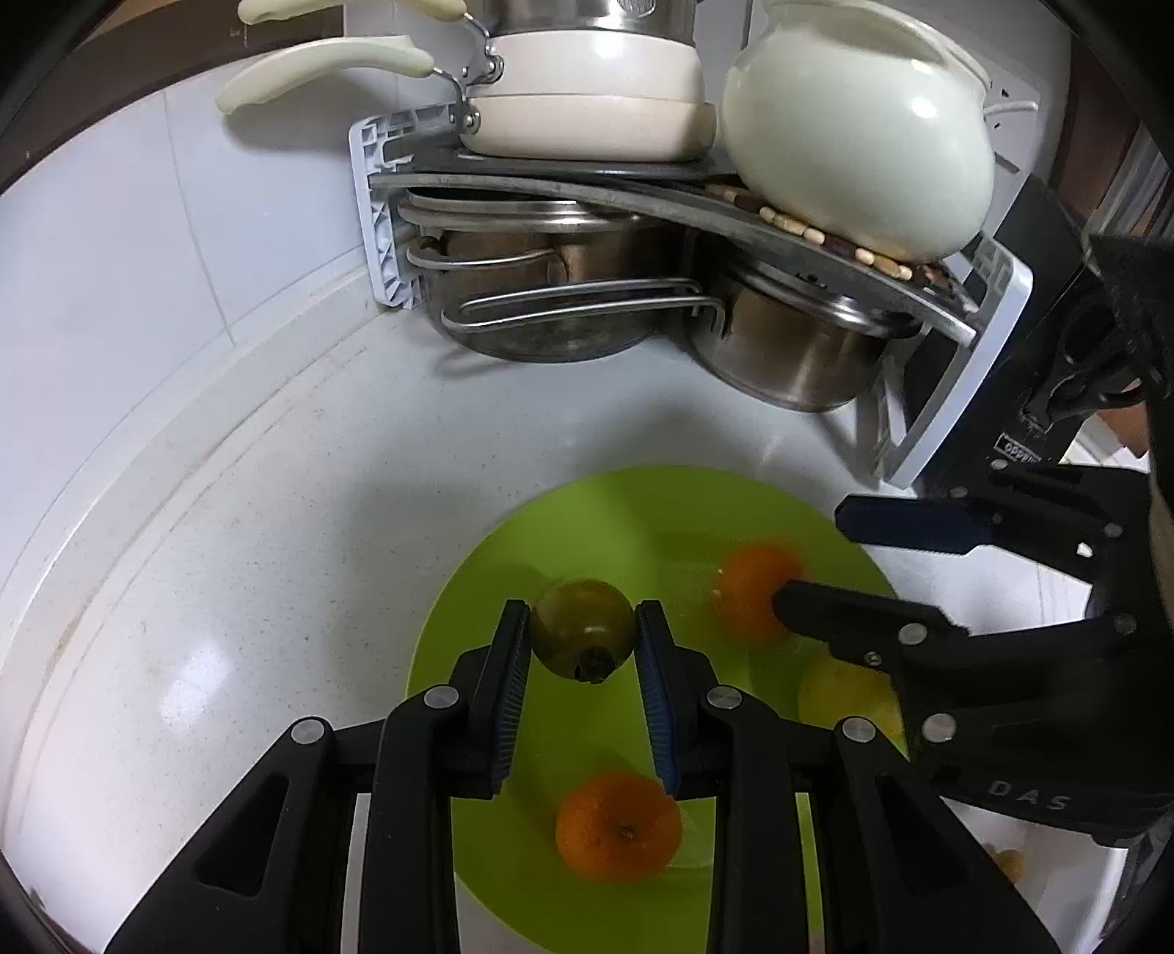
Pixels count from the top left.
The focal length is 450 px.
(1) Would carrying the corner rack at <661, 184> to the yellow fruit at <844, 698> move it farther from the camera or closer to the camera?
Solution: closer
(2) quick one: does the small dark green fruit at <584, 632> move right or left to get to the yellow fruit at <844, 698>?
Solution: right
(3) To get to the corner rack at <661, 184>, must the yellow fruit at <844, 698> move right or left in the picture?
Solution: left
